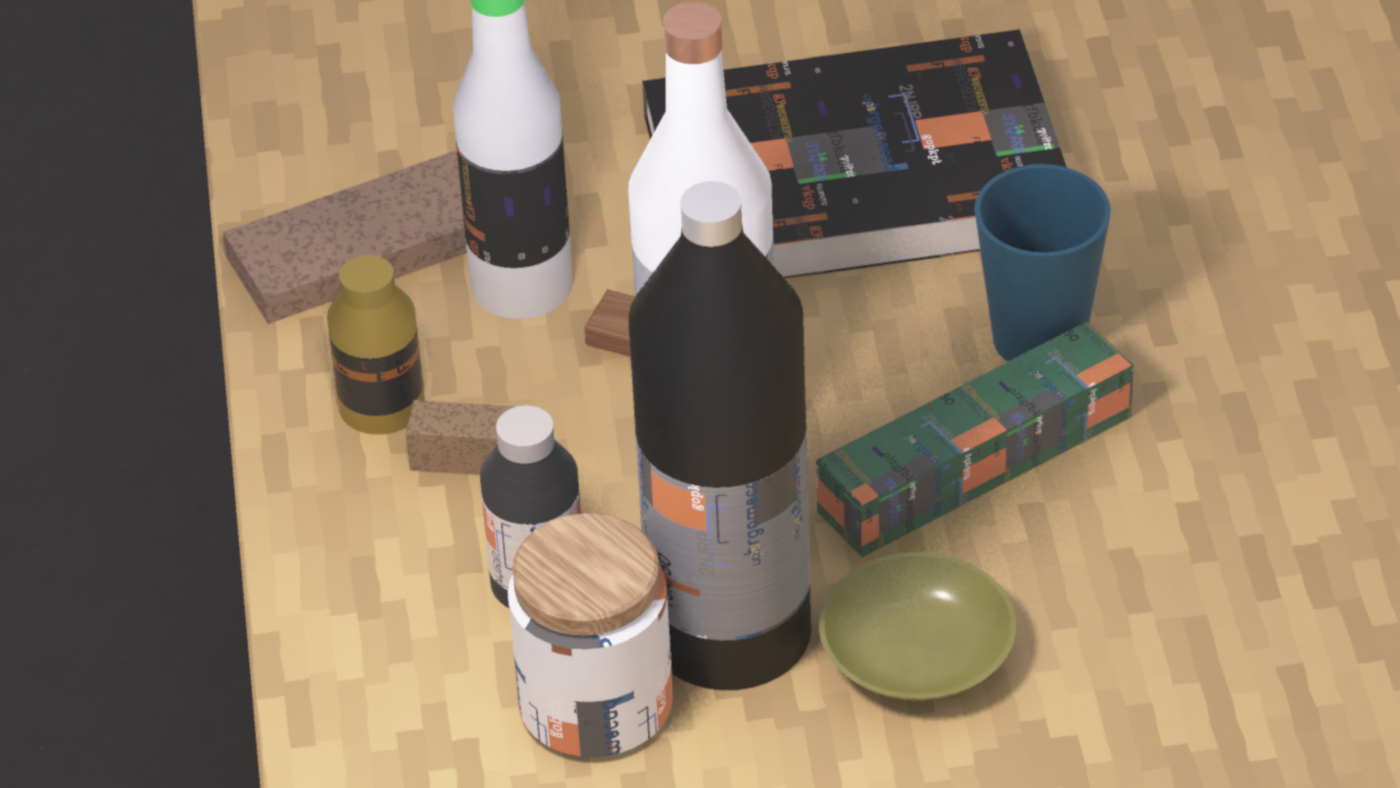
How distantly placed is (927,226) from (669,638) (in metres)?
0.351

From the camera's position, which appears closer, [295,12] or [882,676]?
[882,676]

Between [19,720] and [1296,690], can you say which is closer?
[1296,690]

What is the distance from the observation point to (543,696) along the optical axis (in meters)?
2.342

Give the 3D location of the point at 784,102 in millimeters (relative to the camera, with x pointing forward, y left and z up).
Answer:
(2689, -50, 173)

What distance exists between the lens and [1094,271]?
2518mm

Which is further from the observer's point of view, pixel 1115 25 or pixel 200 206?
pixel 200 206

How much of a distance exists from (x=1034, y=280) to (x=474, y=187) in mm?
319

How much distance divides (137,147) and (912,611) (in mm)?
1446

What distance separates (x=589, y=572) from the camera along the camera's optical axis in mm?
2314

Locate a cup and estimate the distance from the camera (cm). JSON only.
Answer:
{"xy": [1040, 252], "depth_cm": 248.7}

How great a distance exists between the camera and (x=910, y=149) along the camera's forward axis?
104.56 inches

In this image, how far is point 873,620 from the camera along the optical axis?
2.426 meters

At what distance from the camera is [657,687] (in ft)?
7.718

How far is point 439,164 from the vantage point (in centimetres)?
267.2

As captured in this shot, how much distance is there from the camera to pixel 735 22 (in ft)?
9.147

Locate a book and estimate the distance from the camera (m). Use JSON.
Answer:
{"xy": [885, 145], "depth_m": 2.659}

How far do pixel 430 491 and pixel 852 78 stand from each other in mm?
391

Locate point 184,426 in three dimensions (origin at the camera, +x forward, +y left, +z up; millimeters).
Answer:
(3485, 397, -25)
